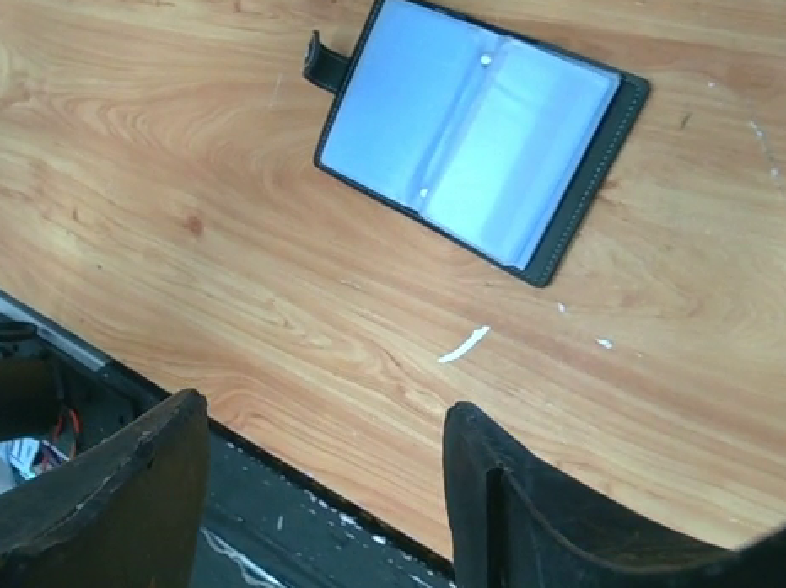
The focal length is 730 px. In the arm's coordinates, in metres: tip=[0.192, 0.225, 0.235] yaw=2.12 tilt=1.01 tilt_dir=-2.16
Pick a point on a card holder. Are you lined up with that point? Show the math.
Card holder: pixel (481, 122)
Where the gripper would land if lowered vertically: (610, 358)
Error right in the picture ≈ -0.057 m
Error up in the picture ≈ 0.114 m
Picture right, in the arm's axes = (cos(yaw), sin(yaw)) = (cos(2.12), sin(2.12)) = (-0.522, 0.853)
Picture up, in the arm's axes = (-sin(yaw), cos(yaw)) = (-0.853, -0.522)
Move = error right × picture right + error up × picture up = -0.057 × (-0.522, 0.853) + 0.114 × (-0.853, -0.522) = (-0.067, -0.108) m
Goal = tip + move = (0.192, 0.225) + (-0.067, -0.108) = (0.125, 0.117) m
Length of the move = √((-0.067)² + (-0.108)²) = 0.127 m
Lined up (within 0.02 m)? 0.127 ≥ 0.02, so no
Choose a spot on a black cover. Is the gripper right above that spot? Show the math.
Black cover: pixel (326, 64)
Where the gripper would land if lowered vertically: (610, 358)
Error right in the picture ≈ -0.149 m
Error up in the picture ≈ 0.161 m
Picture right, in the arm's axes = (cos(yaw), sin(yaw)) = (cos(2.12), sin(2.12)) = (-0.522, 0.853)
Picture up, in the arm's axes = (-sin(yaw), cos(yaw)) = (-0.853, -0.522)
Move = error right × picture right + error up × picture up = -0.149 × (-0.522, 0.853) + 0.161 × (-0.853, -0.522) = (-0.060, -0.211) m
Goal = tip + move = (0.192, 0.225) + (-0.060, -0.211) = (0.132, 0.014) m
Length of the move = √((-0.060)² + (-0.211)²) = 0.219 m
Lined up (within 0.02 m)? 0.219 ≥ 0.02, so no
